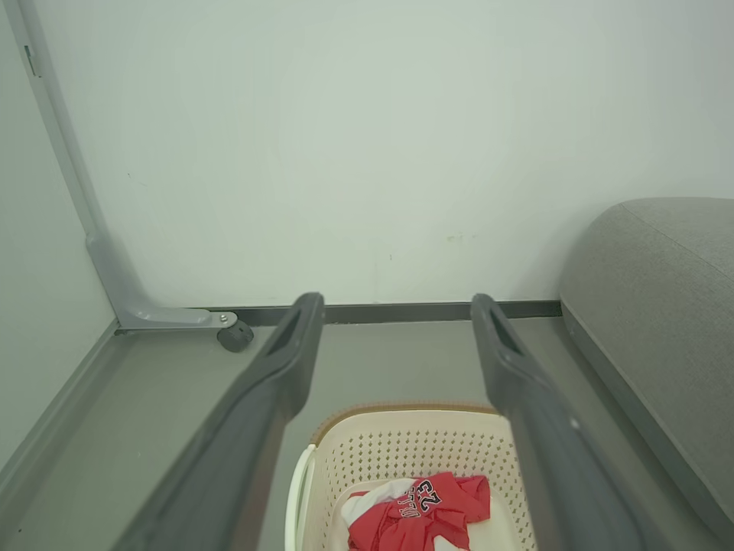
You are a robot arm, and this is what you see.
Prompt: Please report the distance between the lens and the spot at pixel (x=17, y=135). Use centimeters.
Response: 47.4

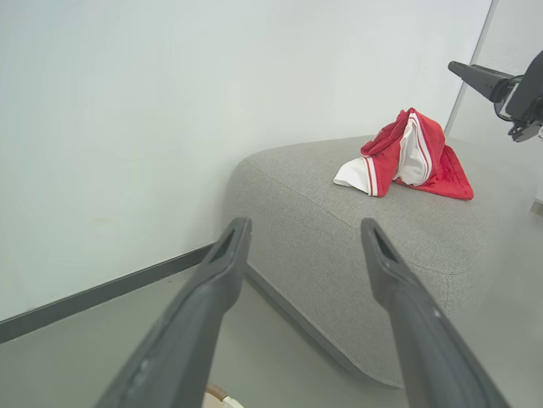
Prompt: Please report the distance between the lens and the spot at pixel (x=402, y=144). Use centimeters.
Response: 44.9

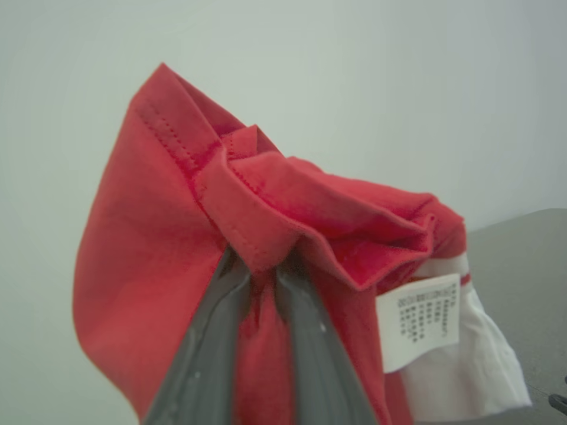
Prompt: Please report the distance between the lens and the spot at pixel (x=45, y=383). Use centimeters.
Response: 44.8

